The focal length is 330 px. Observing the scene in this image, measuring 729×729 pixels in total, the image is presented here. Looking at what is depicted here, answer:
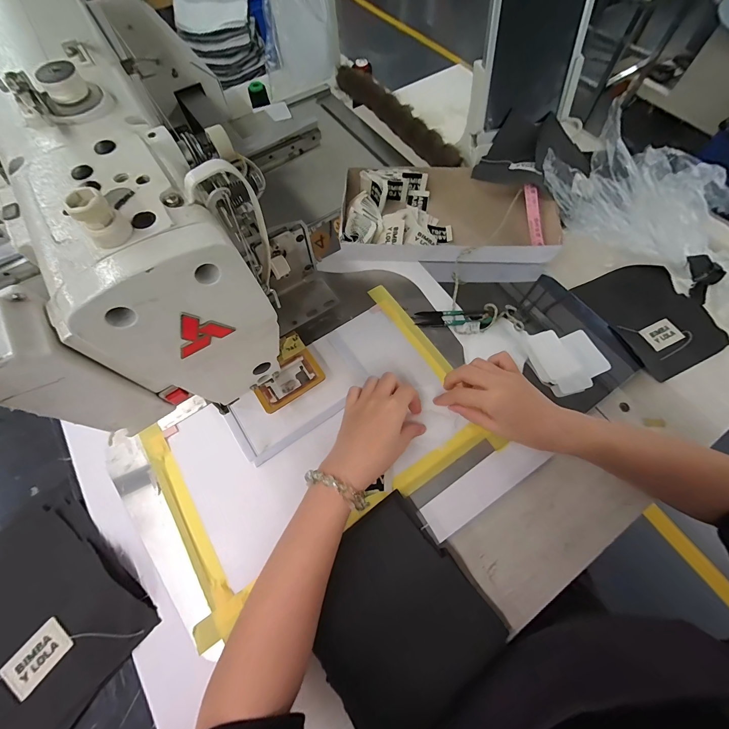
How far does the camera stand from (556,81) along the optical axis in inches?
19.76

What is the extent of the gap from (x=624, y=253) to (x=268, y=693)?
62.3 centimetres

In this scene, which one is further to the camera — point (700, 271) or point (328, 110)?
point (328, 110)

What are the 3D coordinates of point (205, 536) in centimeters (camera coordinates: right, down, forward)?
(-17.0, 18.4, 34.9)

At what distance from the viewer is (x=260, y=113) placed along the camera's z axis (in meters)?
0.639

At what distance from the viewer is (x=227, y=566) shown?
0.336m

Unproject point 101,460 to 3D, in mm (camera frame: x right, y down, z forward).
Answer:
(-311, 114, 386)

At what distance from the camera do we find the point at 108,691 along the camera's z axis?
29.9 cm

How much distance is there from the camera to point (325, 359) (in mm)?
425

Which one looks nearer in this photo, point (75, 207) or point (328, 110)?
point (75, 207)

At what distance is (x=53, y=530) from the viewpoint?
1.137 feet

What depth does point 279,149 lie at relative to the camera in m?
0.523

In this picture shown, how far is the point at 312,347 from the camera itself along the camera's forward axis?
432mm

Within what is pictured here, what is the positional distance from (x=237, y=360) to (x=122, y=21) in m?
0.778

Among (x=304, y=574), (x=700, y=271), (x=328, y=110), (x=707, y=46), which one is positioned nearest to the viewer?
(x=304, y=574)

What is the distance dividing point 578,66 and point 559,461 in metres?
0.568

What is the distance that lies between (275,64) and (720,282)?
956mm

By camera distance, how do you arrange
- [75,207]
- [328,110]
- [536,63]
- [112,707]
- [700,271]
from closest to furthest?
[75,207] < [112,707] < [700,271] < [536,63] < [328,110]

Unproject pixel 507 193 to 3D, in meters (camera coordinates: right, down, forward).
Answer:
(0.219, -0.263, 0.501)

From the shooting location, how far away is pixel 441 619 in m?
0.326

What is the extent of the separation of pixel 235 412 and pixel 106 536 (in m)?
0.178

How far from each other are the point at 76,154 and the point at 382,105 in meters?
0.604

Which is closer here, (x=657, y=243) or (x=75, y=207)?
(x=75, y=207)
